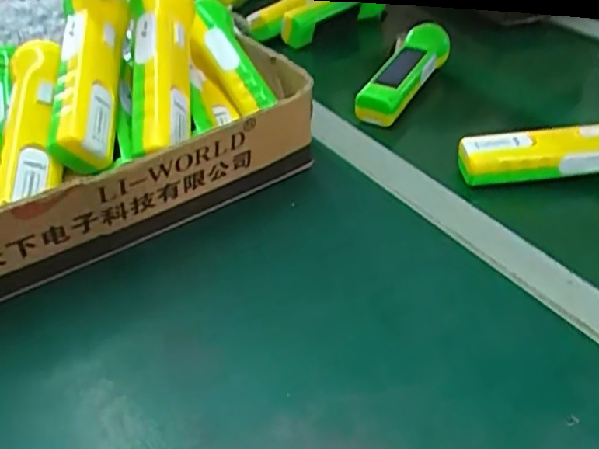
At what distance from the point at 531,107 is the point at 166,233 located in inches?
38.50

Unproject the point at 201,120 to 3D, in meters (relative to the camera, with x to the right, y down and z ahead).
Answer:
(-0.085, -0.091, 0.543)

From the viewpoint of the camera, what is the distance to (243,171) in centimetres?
52.8

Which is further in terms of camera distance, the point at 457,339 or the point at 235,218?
the point at 235,218

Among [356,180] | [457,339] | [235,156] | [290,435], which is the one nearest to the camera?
[290,435]

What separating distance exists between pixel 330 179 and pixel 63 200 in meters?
0.240

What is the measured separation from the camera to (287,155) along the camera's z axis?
559mm

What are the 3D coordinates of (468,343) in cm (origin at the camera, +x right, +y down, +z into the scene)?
(11.3, 8.0, 40.9)

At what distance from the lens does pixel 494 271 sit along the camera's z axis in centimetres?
47.1

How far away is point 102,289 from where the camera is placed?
0.478m

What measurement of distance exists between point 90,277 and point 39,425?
0.416 feet

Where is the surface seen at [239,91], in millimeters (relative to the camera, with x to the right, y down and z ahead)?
(-57, -127, 593)

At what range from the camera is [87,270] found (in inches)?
18.82

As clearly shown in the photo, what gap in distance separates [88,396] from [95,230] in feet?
0.409

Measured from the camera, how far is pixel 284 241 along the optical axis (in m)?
0.543

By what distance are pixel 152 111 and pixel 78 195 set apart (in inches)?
3.11

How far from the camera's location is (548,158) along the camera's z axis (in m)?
0.556

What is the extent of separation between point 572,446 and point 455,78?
0.582 m

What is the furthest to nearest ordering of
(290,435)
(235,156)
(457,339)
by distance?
(235,156) > (457,339) > (290,435)

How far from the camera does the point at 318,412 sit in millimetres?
374

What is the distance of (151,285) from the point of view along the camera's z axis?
49.2 centimetres

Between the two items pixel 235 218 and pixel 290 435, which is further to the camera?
pixel 235 218

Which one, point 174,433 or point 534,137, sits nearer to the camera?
point 174,433
